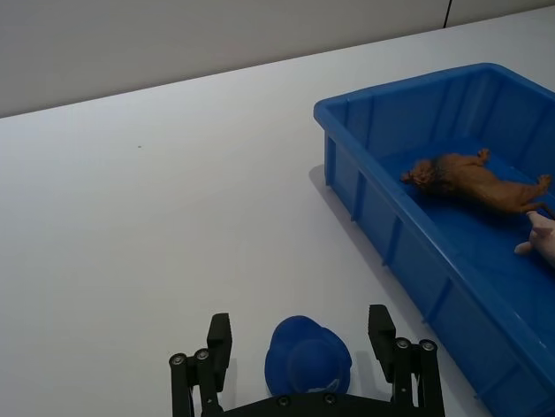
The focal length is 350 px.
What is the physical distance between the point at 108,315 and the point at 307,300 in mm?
129

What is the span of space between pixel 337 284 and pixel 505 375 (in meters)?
0.108

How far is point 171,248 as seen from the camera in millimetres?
261

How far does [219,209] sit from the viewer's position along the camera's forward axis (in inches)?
11.38

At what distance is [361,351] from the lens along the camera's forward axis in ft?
0.696

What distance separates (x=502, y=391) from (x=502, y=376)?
0.035 feet

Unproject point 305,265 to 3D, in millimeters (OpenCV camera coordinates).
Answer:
(20, 41, 252)

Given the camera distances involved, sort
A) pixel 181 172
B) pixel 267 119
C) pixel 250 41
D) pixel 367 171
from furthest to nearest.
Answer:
pixel 250 41
pixel 267 119
pixel 181 172
pixel 367 171

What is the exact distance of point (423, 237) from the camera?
17.2 cm

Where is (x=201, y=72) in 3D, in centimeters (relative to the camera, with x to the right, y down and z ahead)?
(-9.8, -17.8, 45.1)

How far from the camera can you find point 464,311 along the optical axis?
0.171 m

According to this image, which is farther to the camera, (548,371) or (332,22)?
(332,22)

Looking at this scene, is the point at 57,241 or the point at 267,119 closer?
the point at 57,241

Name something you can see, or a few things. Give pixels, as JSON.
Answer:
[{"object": "small blue cap", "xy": [307, 355]}]

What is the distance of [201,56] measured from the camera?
43.8cm

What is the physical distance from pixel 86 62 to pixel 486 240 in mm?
439

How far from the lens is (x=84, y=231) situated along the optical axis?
0.898 ft

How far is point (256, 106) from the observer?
1.321ft
